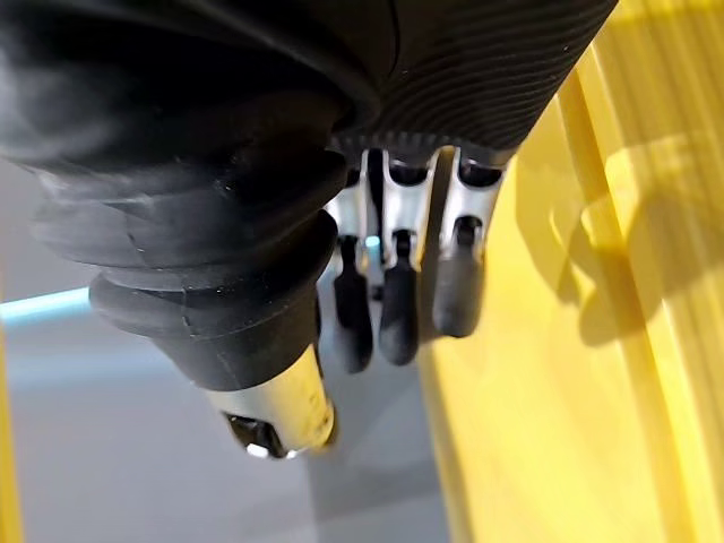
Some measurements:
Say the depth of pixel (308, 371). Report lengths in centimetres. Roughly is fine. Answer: 9cm.
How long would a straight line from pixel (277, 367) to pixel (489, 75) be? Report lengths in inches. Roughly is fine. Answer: 3in.
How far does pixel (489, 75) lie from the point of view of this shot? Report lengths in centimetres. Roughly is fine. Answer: 7cm.
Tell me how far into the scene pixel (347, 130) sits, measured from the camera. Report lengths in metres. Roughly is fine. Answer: 0.08m.
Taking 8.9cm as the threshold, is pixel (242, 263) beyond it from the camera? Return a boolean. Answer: False
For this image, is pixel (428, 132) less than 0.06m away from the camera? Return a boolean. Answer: False
